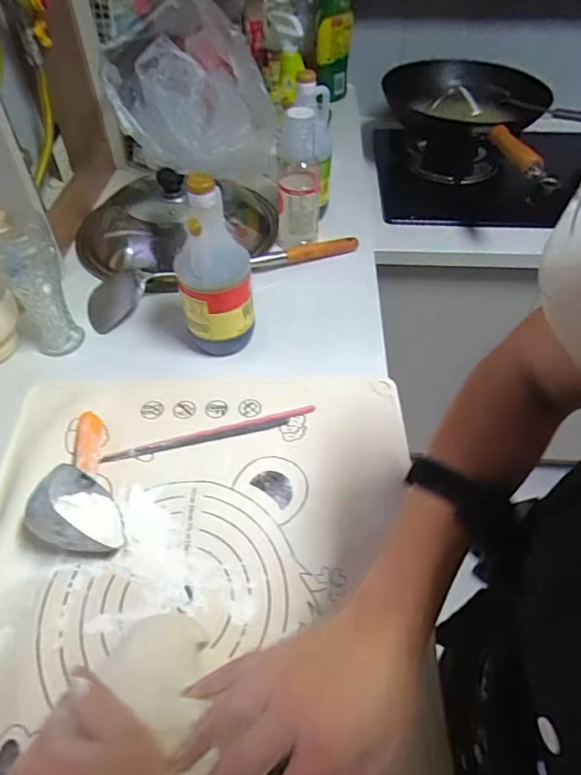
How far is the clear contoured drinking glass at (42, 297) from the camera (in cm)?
60.6
